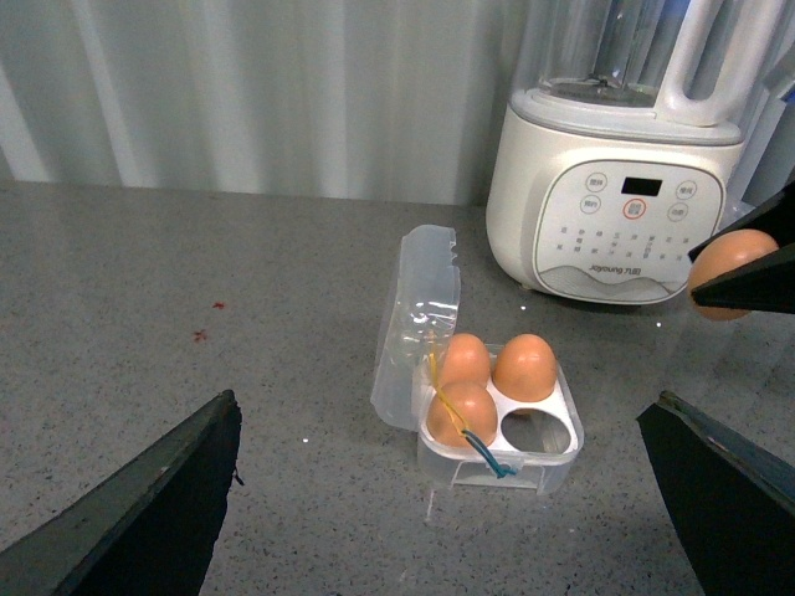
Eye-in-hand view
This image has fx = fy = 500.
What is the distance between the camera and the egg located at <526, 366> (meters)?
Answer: 0.317 m
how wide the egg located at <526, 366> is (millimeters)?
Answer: 39 mm
